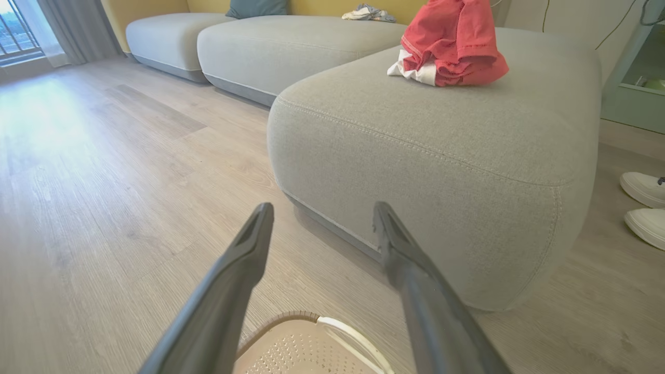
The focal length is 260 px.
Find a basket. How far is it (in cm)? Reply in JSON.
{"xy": [303, 343], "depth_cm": 38.8}
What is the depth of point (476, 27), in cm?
37.0
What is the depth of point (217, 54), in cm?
132.9
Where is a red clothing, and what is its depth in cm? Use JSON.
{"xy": [449, 37], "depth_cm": 41.0}
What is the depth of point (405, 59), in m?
0.444
